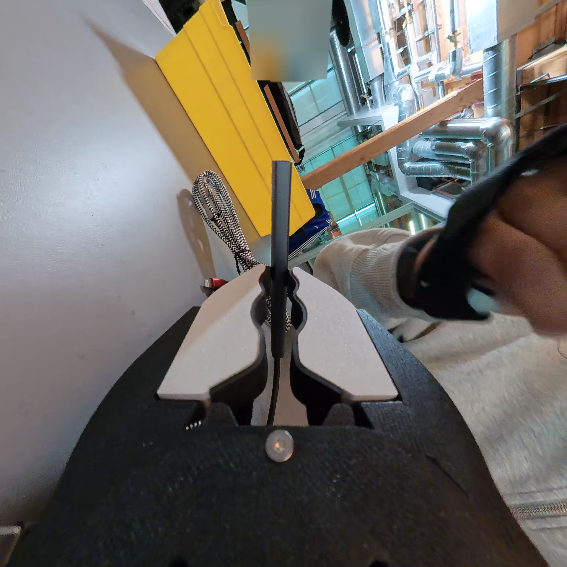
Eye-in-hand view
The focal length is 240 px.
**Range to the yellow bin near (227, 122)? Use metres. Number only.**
0.327

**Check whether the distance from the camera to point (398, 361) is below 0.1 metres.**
yes

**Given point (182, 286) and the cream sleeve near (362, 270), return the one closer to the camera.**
point (182, 286)

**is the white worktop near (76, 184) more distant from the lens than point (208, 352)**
yes

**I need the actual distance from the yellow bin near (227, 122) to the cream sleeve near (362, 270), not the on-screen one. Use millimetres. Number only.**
274

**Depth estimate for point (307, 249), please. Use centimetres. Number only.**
437.4

